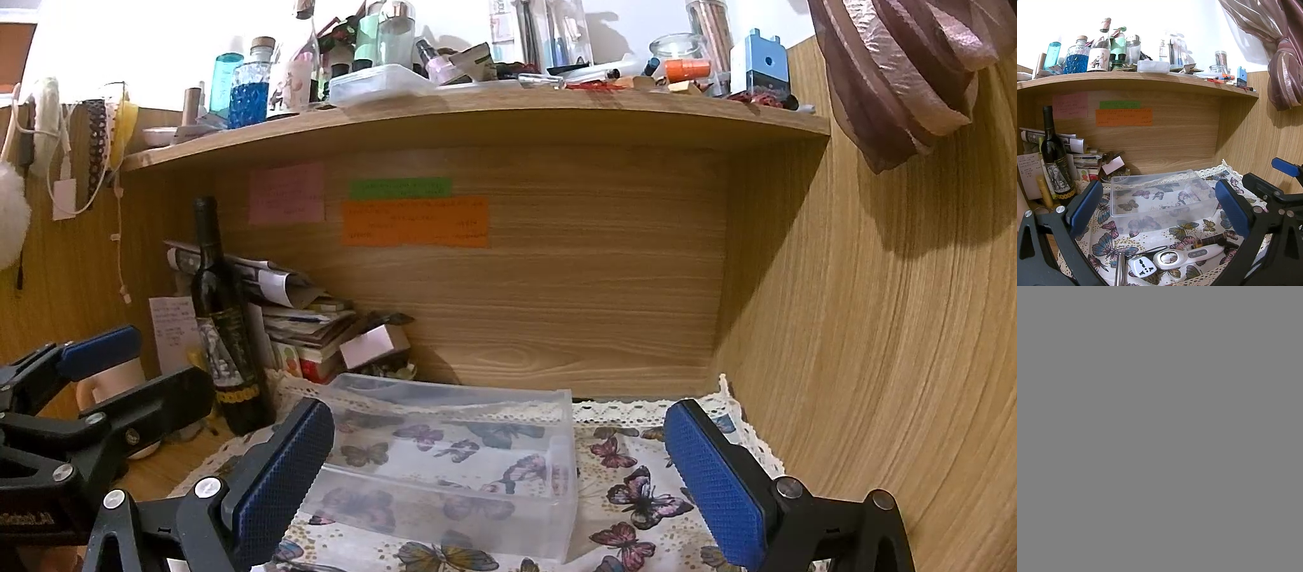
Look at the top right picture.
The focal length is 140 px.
Compute the depth of the butterfly cloth near x=1115, y=246 in camera coordinates.
=> 21.4 cm.
Compute the depth of the wine bottle near x=1056, y=158 in camera coordinates.
=> 25.5 cm.
Compute the depth of the dark cylinder near x=1212, y=240 in camera coordinates.
=> 22.5 cm.
Compute the depth of the spot at x=1226, y=81 in camera coordinates.
=> 30.8 cm.
